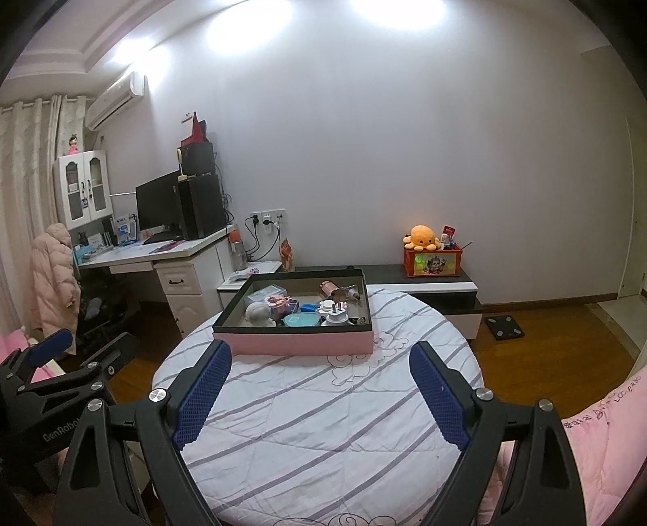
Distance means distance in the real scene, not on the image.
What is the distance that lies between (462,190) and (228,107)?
5.249ft

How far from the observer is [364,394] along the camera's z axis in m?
0.32

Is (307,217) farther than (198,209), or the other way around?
(307,217)

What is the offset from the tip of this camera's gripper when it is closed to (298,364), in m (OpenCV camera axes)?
(-0.035, 0.107, 0.262)

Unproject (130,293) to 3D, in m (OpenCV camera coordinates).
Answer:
(-2.002, 0.169, 2.092)

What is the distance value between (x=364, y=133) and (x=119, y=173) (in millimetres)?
2162

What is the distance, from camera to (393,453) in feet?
0.73

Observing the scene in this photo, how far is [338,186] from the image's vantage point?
1.43 meters

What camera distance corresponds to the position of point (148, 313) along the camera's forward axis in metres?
2.05

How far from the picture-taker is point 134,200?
1710 mm

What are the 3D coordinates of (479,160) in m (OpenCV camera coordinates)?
(0.998, -0.723, 1.186)

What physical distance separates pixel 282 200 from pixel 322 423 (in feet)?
4.67

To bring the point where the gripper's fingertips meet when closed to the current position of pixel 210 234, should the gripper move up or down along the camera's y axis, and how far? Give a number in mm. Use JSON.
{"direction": "up", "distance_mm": 287}

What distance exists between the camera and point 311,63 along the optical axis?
111.8 centimetres

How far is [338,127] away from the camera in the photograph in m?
1.28

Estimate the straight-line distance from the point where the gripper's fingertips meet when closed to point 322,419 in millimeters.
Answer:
217

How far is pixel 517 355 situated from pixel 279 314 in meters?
1.48

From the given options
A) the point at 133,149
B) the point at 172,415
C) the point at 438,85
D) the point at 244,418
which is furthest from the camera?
the point at 133,149

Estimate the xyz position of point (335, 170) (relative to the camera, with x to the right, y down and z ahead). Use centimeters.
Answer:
(9.9, -63.1, 139.1)

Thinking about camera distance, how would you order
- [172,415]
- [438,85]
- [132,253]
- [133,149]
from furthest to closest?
1. [133,149]
2. [132,253]
3. [438,85]
4. [172,415]

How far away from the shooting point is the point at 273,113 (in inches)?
50.81

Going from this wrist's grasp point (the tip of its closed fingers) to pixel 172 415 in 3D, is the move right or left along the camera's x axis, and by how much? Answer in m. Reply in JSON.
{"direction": "left", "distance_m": 0.050}

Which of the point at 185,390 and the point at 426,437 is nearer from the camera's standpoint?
the point at 185,390

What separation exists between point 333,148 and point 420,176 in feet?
1.78

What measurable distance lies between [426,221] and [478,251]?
43.4cm

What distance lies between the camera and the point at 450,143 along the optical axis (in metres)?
1.19

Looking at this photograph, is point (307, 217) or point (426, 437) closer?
point (426, 437)
